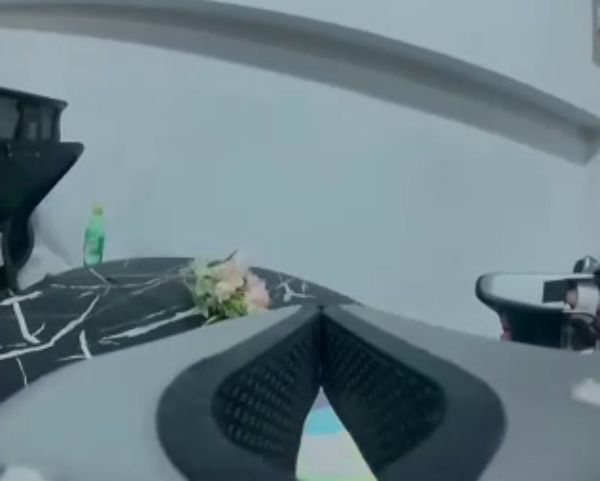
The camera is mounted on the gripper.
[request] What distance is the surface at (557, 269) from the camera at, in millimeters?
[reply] 981 millimeters
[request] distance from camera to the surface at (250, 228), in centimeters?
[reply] 107.0 centimeters
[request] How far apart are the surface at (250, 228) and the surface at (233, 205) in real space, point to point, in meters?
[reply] 0.106 meters
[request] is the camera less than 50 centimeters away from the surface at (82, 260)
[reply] no
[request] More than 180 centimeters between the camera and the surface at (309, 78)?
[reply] no
